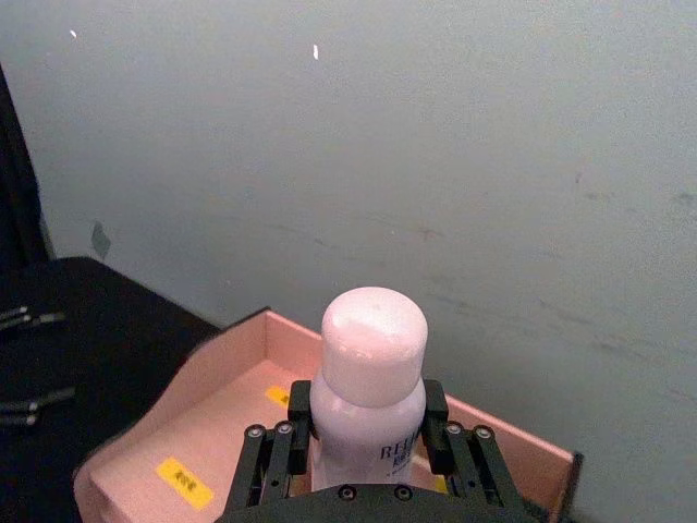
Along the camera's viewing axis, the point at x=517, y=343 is 0.368 m out.
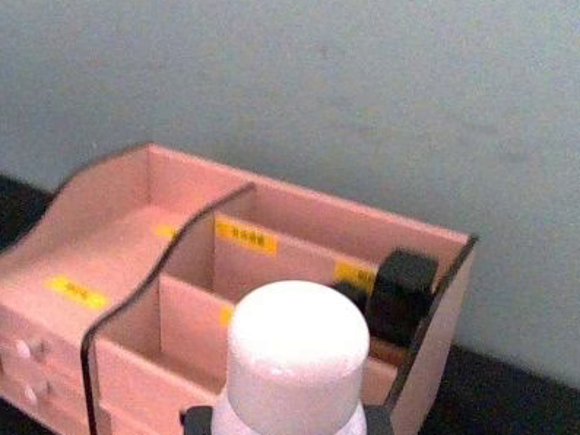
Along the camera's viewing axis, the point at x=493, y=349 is 0.498 m out.
